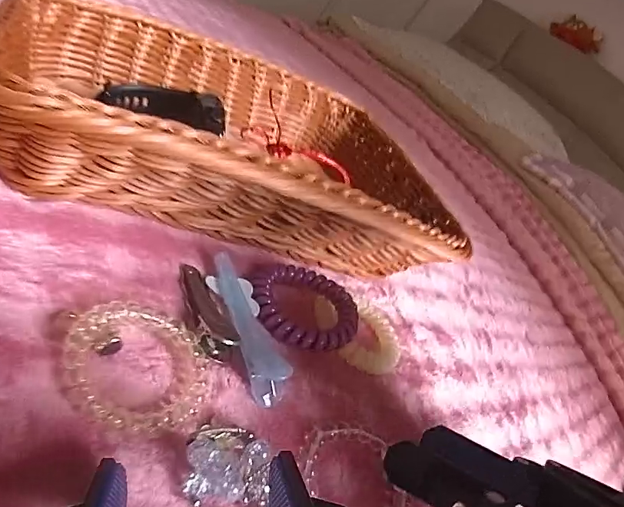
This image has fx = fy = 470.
1. What's the camera-distance offset of the point at (578,336) beyond the point at (521,469)? (Unit: centimeters) Answer in a sentence.
From the viewpoint, the point at (578,336) is farther than the point at (521,469) by approximately 46.8 centimetres.
2. What's the camera-distance offset of the point at (419,305) beyond the point at (429,386)? (Unit: centimeters) Answer in a sentence.
From the viewpoint, the point at (419,305) is farther than the point at (429,386) by approximately 6.9 centimetres.
3. What's the camera-distance offset of the point at (573,147) beyond the point at (11,206)? (Unit: centimeters) Answer in a sentence.
From the viewpoint, the point at (573,147) is farther than the point at (11,206) by approximately 125.2 centimetres.
4. From where this photo was taken, how far away is the point at (114,400)? (Unit: centimeters) Answer in a sentence.
The point at (114,400) appears at a camera distance of 13.3 centimetres.
5. What's the straight distance from the point at (578,336) over to the point at (573,147)? (Unit: centimeters) Answer in a sentence.
The distance from the point at (578,336) to the point at (573,147) is 104.2 centimetres.
6. Not the pixel distance, the real one: how far is the point at (521,469) from the point at (429,386)? (Unit: centimeters) Answer in a sentence.
The estimated distance from the point at (429,386) to the point at (521,469) is 8.7 centimetres.
7. how far is the point at (11,206) from the point at (114,400) in real life
(Unit: centimeters) Answer in a sentence.
The straight-line distance between the point at (114,400) and the point at (11,206) is 9.9 centimetres.
